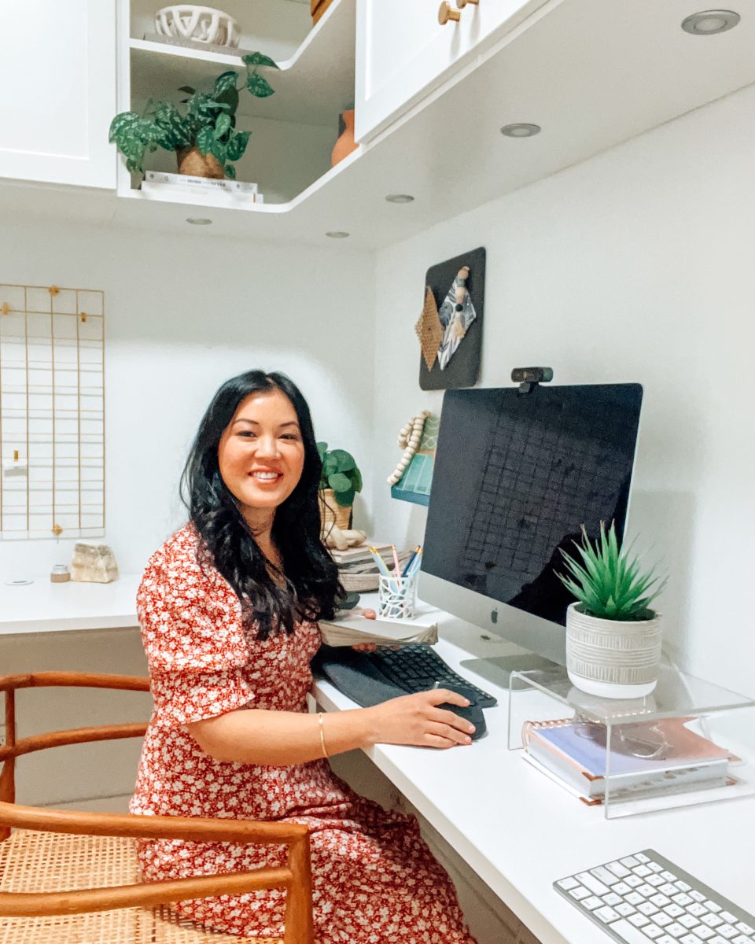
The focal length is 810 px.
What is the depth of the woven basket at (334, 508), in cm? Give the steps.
Opposite edges: (326, 488), (326, 529)
True size: about 11.7 cm
Size in the image = 529 - 488 = 41 px
Distance = focal length * true size / size in the image = 810 * 11.7 / 41 = 231.1 cm
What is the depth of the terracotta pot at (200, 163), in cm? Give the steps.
Opposite edges: (176, 160), (223, 167)
True size: about 11.7 cm
Size in the image = sqrt((223 - 176)^2 + (167 - 160)^2) = 48 px
Distance = focal length * true size / size in the image = 810 * 11.7 / 48 = 197.4 cm
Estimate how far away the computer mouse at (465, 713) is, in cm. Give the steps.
Opposite edges: (435, 681), (486, 733)
True size: about 10.4 cm
Size in the image = sqrt((486 - 435)^2 + (733 - 681)^2) = 73 px
Distance = focal length * true size / size in the image = 810 * 10.4 / 73 = 115.4 cm
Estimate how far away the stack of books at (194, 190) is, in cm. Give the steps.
Opposite edges: (140, 183), (262, 196)
True size: about 29.9 cm
Size in the image = sqrt((262 - 140)^2 + (196 - 183)^2) = 123 px
Distance = focal length * true size / size in the image = 810 * 29.9 / 123 = 196.9 cm
